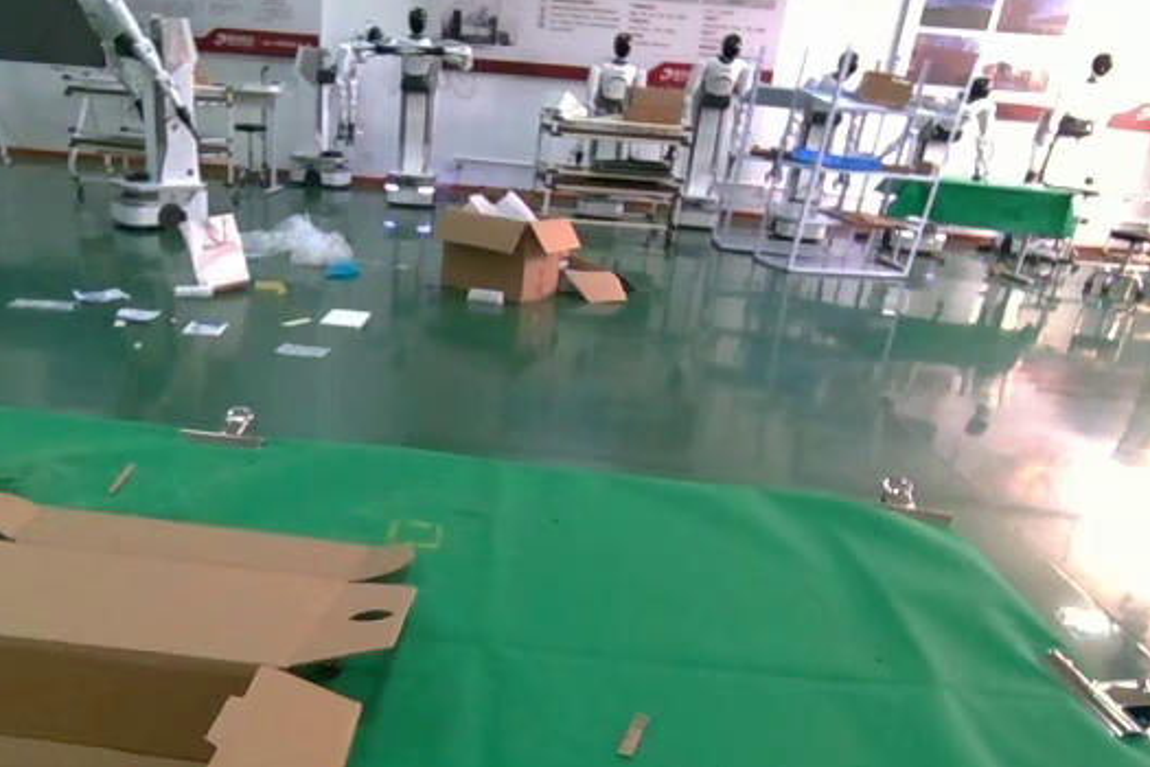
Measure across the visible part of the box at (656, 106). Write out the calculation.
Real span ≈ 36.9 cm
Edge pixels: (625, 106), (684, 106)
Apparent span = 684 − 625 = 59 px
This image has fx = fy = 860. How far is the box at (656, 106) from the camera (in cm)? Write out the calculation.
Distance from the camera = focal length × real span ÷ apparent span = 860 × 36.9 ÷ 59 = 537.9 cm
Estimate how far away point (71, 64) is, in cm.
587.0
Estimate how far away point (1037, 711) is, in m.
0.496
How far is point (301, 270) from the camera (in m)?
4.557
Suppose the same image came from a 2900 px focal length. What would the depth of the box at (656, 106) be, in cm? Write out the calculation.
Distance from the camera = focal length × real span ÷ apparent span = 2900 × 36.9 ÷ 59 = 1813.7 cm
